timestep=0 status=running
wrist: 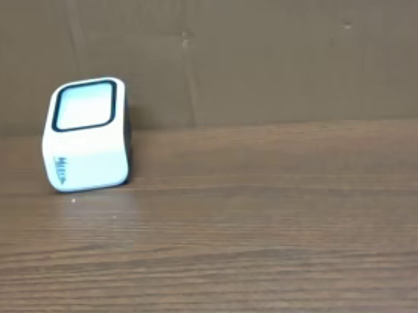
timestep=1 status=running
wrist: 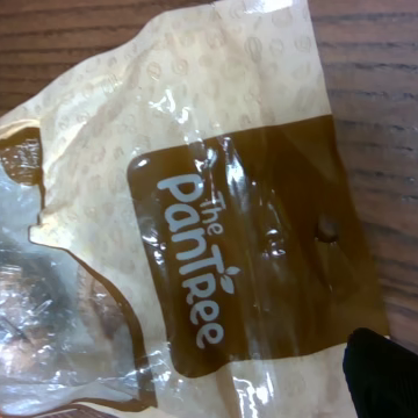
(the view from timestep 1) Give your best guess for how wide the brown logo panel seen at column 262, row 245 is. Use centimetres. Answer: 7.0 centimetres
